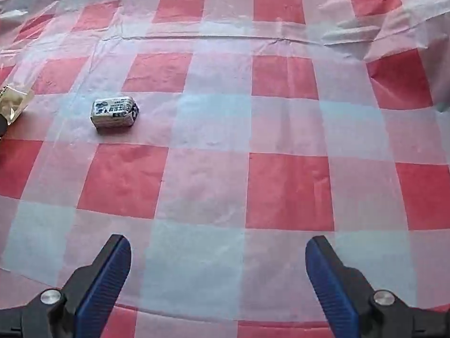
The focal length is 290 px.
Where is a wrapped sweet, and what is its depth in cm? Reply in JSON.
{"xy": [114, 111], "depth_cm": 20.8}
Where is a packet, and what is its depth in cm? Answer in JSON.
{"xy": [12, 102], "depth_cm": 21.9}
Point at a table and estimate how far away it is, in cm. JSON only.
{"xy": [309, 133], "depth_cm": 20.8}
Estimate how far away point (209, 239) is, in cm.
16.9
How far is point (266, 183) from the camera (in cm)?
18.8
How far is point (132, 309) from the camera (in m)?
0.147
